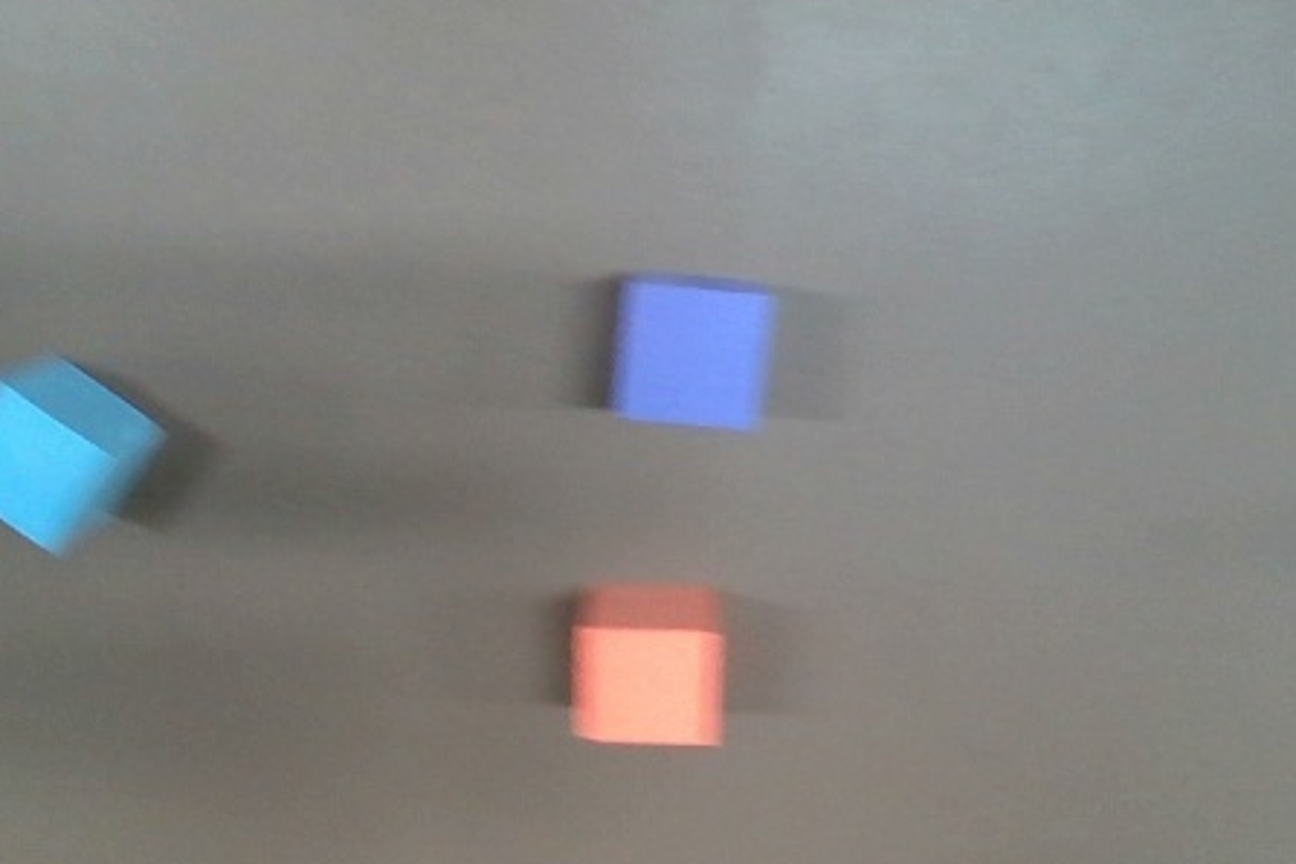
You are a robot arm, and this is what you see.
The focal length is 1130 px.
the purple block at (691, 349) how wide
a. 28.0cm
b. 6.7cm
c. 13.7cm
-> b
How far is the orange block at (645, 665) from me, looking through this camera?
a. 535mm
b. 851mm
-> a
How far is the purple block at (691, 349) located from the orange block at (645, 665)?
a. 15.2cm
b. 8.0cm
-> a
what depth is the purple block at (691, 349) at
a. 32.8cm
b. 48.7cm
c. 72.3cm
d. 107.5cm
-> b
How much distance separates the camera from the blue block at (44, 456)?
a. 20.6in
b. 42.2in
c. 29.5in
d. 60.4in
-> a
